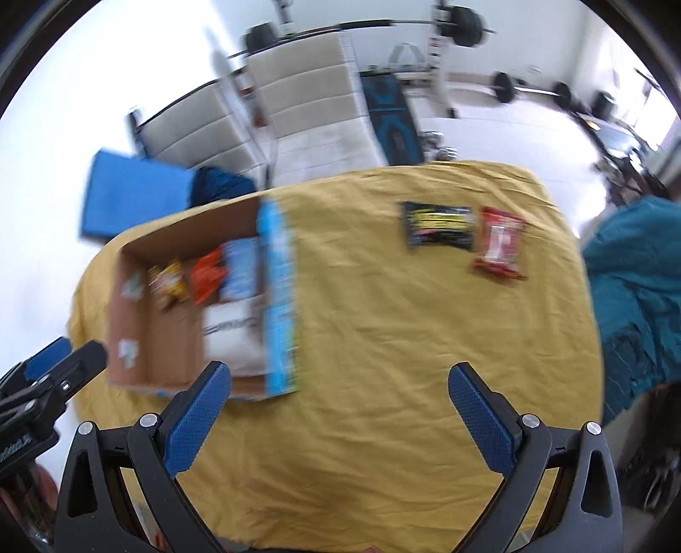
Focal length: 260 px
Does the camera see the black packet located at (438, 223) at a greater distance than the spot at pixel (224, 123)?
no
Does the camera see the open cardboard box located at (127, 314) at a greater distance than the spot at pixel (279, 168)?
no
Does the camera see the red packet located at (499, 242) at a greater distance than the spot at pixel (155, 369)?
no
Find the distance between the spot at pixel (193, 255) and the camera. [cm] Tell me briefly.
The spot at pixel (193, 255) sits 42.5 cm from the camera.
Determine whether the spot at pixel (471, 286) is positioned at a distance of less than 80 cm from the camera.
yes
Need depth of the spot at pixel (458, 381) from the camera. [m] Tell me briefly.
Looking through the camera, the spot at pixel (458, 381) is about 0.100 m away.
